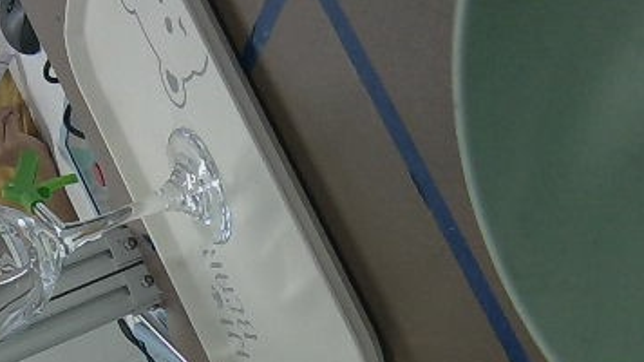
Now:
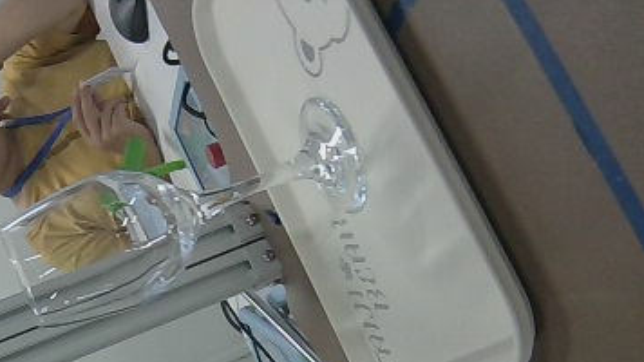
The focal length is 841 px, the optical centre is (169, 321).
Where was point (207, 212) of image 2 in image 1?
[71, 245]
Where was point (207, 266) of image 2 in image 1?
[79, 294]
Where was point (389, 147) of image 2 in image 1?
[249, 182]
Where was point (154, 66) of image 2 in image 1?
[40, 81]
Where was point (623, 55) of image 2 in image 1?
[449, 108]
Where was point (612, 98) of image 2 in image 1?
[442, 150]
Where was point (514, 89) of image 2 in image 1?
[356, 134]
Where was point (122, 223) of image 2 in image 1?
out of view
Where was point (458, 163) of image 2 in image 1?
[311, 202]
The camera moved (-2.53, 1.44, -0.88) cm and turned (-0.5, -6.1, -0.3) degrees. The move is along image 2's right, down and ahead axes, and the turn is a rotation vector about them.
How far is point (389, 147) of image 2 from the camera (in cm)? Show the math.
Same point in image 1: (249, 182)
Lens distortion: small
With the camera's turn undone = (249, 182) rotated by (0.5, 6.1, 0.3) degrees = (342, 173)
Shift in x = 342 - 389 = -47 px
Pixels from centre = 342 - 169 = 173 px
Depth = (focal length × move right - pixels from centre × move ahead) / shift = (841 × (-2.53) - 173 × (-0.88)) / (-47) = (-2127.73 - (-152.24)) / (-47) = -1975.49 / (-47) = 42.0 cm
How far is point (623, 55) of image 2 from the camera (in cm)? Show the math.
Same point in image 1: (449, 108)
Lens distortion: small
With the camera's turn undone = (449, 108) rotated by (0.5, 6.1, 0.3) degrees = (555, 93)
Shift in x = 555 - 623 = -68 px
Pixels from centre = 555 - 169 = 386 px
Depth = (focal length × move right - pixels from centre × move ahead) / shift = (841 × (-2.53) - 386 × (-0.88)) / (-68) = (-2127.73 - (-339.68)) / (-68) = -1788.05 / (-68) = 26.3 cm
